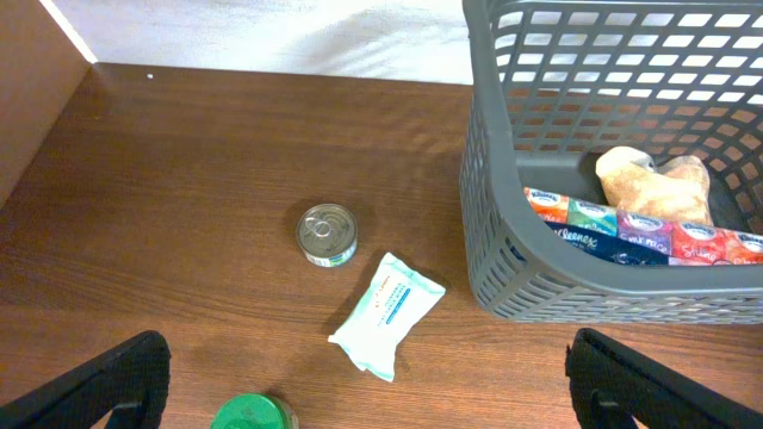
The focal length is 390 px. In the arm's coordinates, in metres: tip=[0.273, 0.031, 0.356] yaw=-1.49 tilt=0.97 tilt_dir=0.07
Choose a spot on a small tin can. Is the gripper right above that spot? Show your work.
Small tin can: at (327, 228)
Spot straight below the gripper: (375, 413)
Gap right in the image ≈ -0.063 m
Gap up in the image ≈ 0.206 m
Image right, in the arm's axes = (cos(yaw), sin(yaw)) = (cos(-1.49), sin(-1.49)) = (0.081, -0.997)
Image up, in the arm's axes = (-sin(yaw), cos(yaw)) = (0.997, 0.081)
Move = gap right * image right + gap up * image up = -0.063 * (0.081, -0.997) + 0.206 * (0.997, 0.081) = (0.200, 0.079) m
Goal = tip + move = (0.273, 0.031) + (0.200, 0.079) = (0.473, 0.110) m
Distance to move = sqrt(0.200^2 + 0.079^2) = 0.215 m
Lined up (within 0.02 m)? 0.215 >= 0.02, so no
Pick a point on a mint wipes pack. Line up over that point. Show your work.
Mint wipes pack: at (401, 297)
Spot straight below the gripper: (375, 413)
Gap right in the image ≈ 0.029 m
Gap up in the image ≈ 0.119 m
Image right, in the arm's axes = (cos(yaw), sin(yaw)) = (cos(-1.49), sin(-1.49)) = (0.081, -0.997)
Image up, in the arm's axes = (-sin(yaw), cos(yaw)) = (0.997, 0.081)
Move = gap right * image right + gap up * image up = 0.029 * (0.081, -0.997) + 0.119 * (0.997, 0.081) = (0.121, -0.019) m
Goal = tip + move = (0.273, 0.031) + (0.121, -0.019) = (0.394, 0.012) m
Distance to move = sqrt(0.121^2 + (-0.019)^2) = 0.122 m
Lined up before moving (within 0.02 m)? 0.122 >= 0.02, so no
